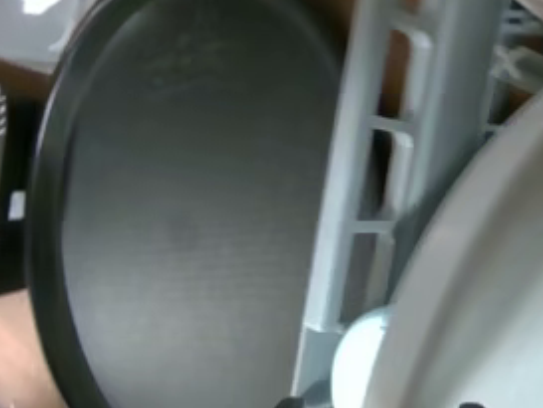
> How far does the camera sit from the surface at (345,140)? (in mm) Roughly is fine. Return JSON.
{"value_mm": 232}
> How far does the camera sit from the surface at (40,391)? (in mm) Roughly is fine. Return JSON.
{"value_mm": 597}
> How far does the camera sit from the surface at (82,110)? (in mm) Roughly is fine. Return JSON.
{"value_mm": 552}
